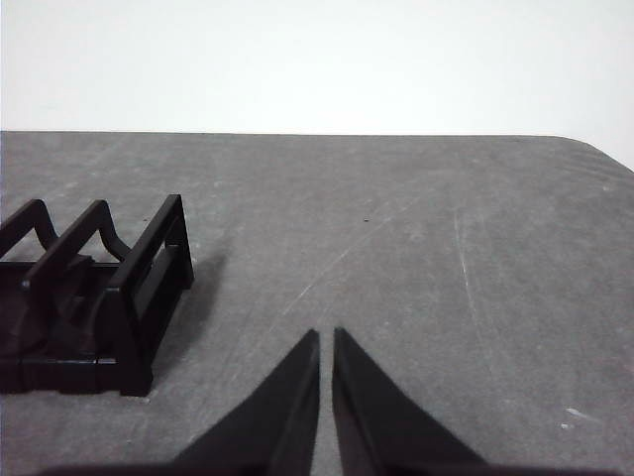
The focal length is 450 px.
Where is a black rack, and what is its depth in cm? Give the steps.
Pixel: (84, 322)
Edges: (96, 200), (96, 391)
Size in pixels = 391 - 200 = 191 px
Real size ≈ 13.1 cm
Distance from the camera = focal length · real size / size in pixels = 450 · 13.1 / 191 = 30.9 cm
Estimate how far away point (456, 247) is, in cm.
42.7
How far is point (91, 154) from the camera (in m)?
0.62
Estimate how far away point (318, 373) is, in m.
0.11
